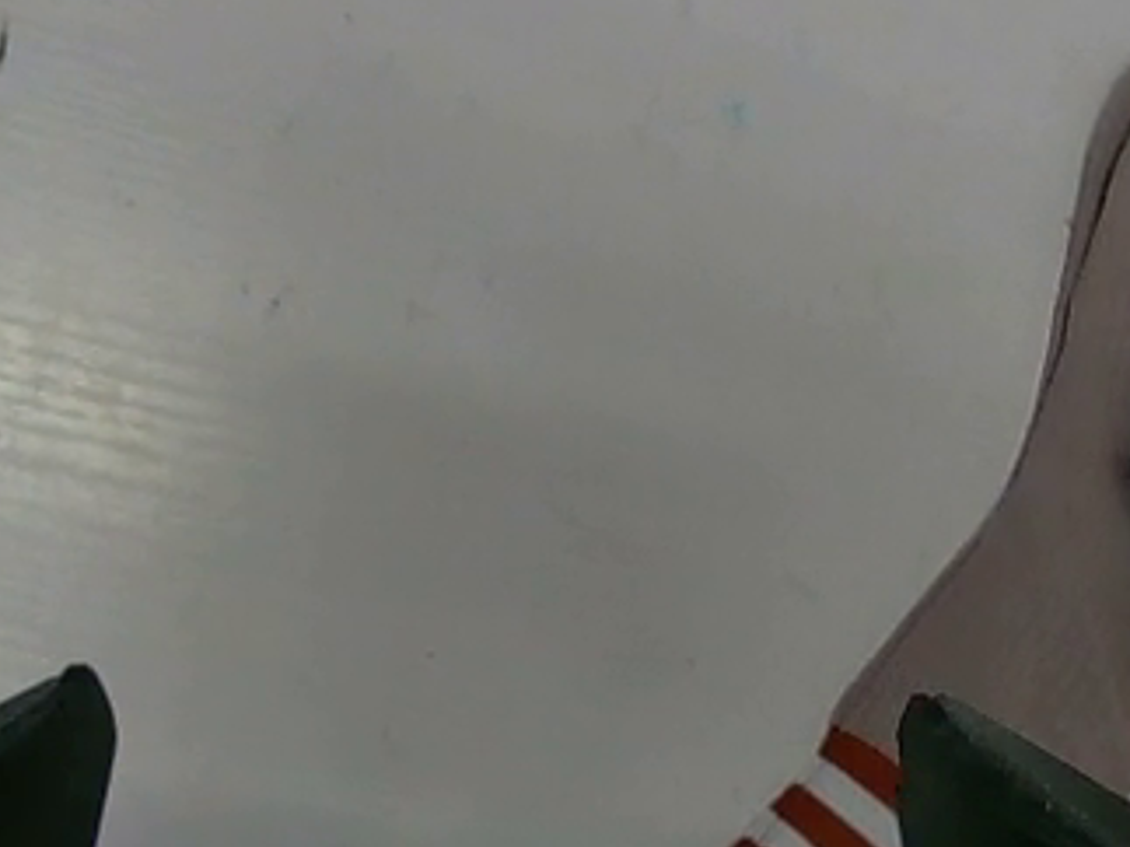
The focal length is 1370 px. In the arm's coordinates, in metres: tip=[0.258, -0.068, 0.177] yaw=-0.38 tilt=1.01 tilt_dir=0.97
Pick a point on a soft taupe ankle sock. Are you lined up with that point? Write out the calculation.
Soft taupe ankle sock: pixel (1093, 617)
Spot straight below the gripper: (282, 691)
Gap right in the picture ≈ 0.218 m
Gap up in the picture ≈ 0.023 m
Picture right, in the arm's axes = (cos(yaw), sin(yaw)) = (cos(-0.38), sin(-0.38)) = (0.929, -0.371)
Picture up, in the arm's axes = (-sin(yaw), cos(yaw)) = (0.371, 0.929)
Move = gap right * picture right + gap up * picture up = 0.218 * (0.929, -0.371) + 0.023 * (0.371, 0.929) = (0.211, -0.060) m
Target = tip + move = (0.258, -0.068) + (0.211, -0.060) = (0.469, -0.128) m
Distance to move = sqrt(0.211^2 + (-0.060)^2) = 0.219 m
Lined up (within 0.02 m)? 0.219 >= 0.02, so no
